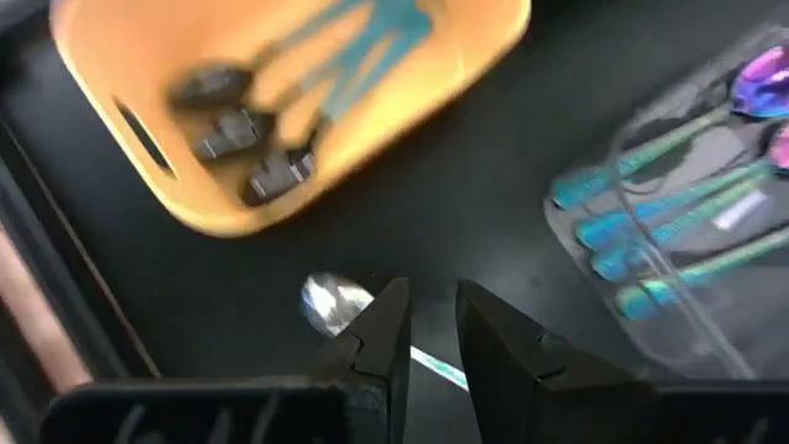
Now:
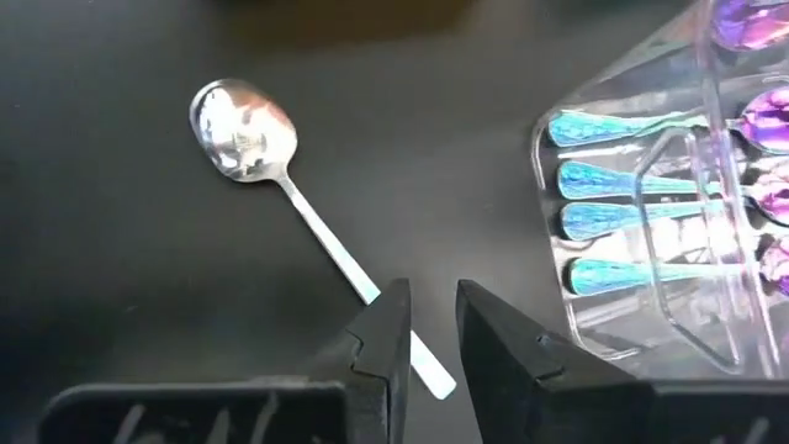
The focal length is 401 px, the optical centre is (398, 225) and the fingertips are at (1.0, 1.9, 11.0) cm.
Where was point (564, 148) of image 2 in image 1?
[570, 210]
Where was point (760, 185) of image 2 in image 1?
[774, 147]
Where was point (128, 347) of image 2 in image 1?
out of view
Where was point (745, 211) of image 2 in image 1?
[769, 178]
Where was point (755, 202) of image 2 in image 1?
[777, 166]
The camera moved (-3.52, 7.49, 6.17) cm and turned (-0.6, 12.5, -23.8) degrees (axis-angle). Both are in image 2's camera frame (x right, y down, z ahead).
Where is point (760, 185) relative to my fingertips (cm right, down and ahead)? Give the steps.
In image 1: (774, 147)
Lens distortion: small
With the camera's turn undone = (774, 147) rotated by (0.6, -12.5, 23.8) degrees = (638, 273)
Shift in x = 638 − 760 = -122 px
Pixels from centre = 638 − 398 = 240 px
Depth = (focal length × move right − pixels from centre × move ahead) ÷ shift = (401 × (-3.52) − 240 × 6.17) ÷ (-122) = (-1411.52 − 1480.8) ÷ (-122) = -2892.32 ÷ (-122) = 23.7 cm
Right of the camera ≈ 21.7 cm
Down from the camera ≈ -2.4 cm
Offset = (right, down, depth) − fingertips = (21.7, -2.4, 23.7) − (1.0, 1.9, 11.0) = (20.7, -4.3, 12.7) cm
Between the fingers? no
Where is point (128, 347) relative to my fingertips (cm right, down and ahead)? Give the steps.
In image 1: out of view, so can't triangulate
Depth by eye ≈ 15.9 cm
Right of the camera = (x − centre x) × depth ÷ focal length = (128 − 398) × 15.9 ÷ 401 = -10.7 cm
Down from the camera = (y − centre y) × depth ÷ focal length = (347 − 225) × 15.9 ÷ 401 = 4.8 cm
Offset = (right, down, depth) − fingertips = (-10.7, 4.8, 15.9) − (1.0, 1.9, 11.0) = (-11.7, 2.9, 4.9) cm
Between the fingers? no
